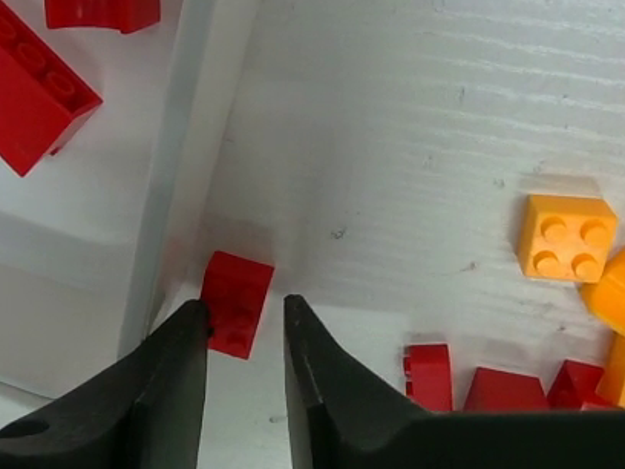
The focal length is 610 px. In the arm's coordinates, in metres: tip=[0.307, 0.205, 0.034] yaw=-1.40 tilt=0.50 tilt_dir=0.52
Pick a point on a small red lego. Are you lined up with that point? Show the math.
Small red lego: at (238, 281)
Going straight down, the gripper lands at: (245, 309)
Offset right in the image ≈ -0.002 m
Offset up in the image ≈ 0.007 m
Image right, in the arm's axes = (cos(yaw), sin(yaw)) = (cos(-1.40), sin(-1.40)) = (0.170, -0.985)
Image up, in the arm's axes = (-sin(yaw), cos(yaw)) = (0.985, 0.170)
Move = offset right · image right + offset up · image up = -0.002 · (0.170, -0.985) + 0.007 · (0.985, 0.170) = (0.007, 0.003) m
Target = tip + move = (0.307, 0.205) + (0.007, 0.003) = (0.314, 0.208) m
Distance to move = √(0.007² + 0.003²) = 0.008 m
Lined up (within 0.02 m)? 0.008 < 0.02, so yes
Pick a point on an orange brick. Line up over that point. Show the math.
Orange brick: at (567, 230)
Going straight down, the gripper lands at: (245, 309)
Offset right in the image ≈ 0.071 m
Offset up in the image ≈ 0.026 m
Image right, in the arm's axes = (cos(yaw), sin(yaw)) = (cos(-1.40), sin(-1.40)) = (0.170, -0.985)
Image up, in the arm's axes = (-sin(yaw), cos(yaw)) = (0.985, 0.170)
Move = offset right · image right + offset up · image up = 0.071 · (0.170, -0.985) + 0.026 · (0.985, 0.170) = (0.038, -0.066) m
Target = tip + move = (0.307, 0.205) + (0.038, -0.066) = (0.345, 0.139) m
Distance to move = √(0.038² + (-0.066)²) = 0.076 m
Already lined up (within 0.02 m)? 0.076 ≥ 0.02, so no
